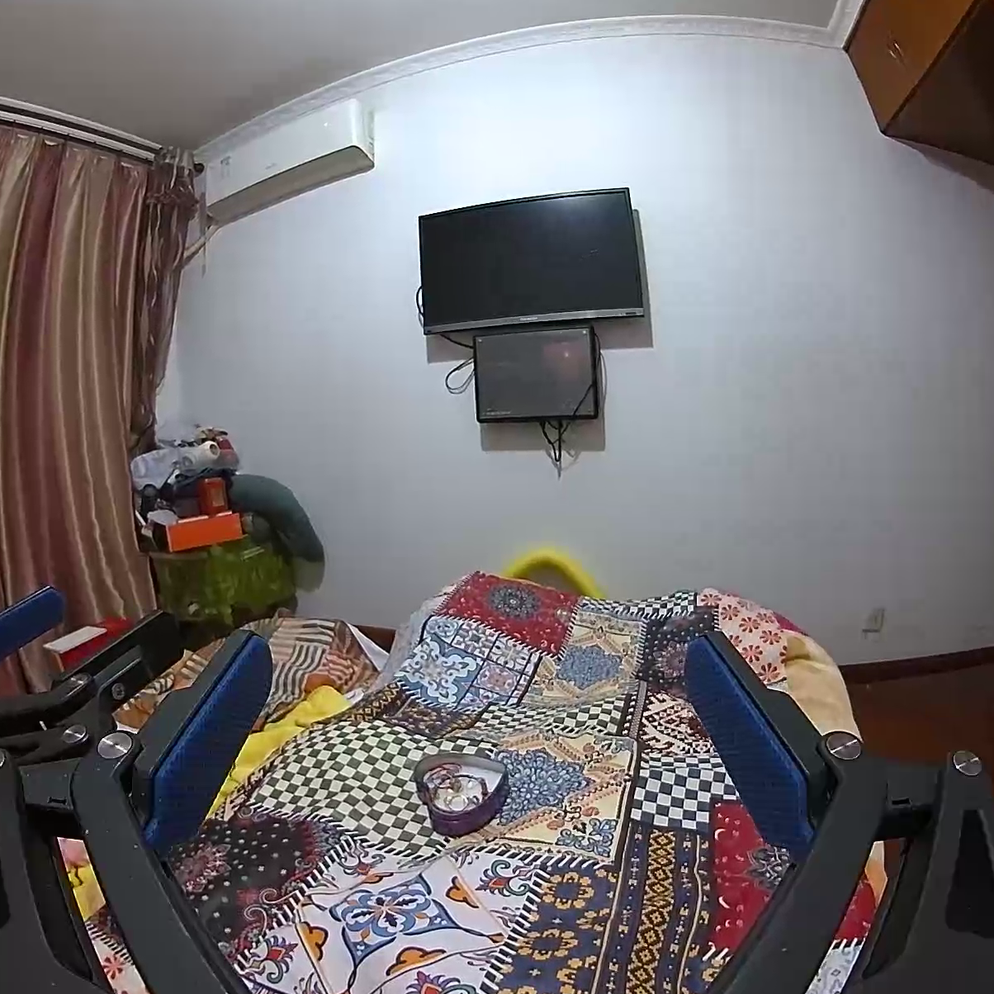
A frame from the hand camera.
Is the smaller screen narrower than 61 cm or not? yes
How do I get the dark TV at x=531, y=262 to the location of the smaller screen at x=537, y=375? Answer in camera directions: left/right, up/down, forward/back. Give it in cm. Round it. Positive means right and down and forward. (+1, +37, +5)
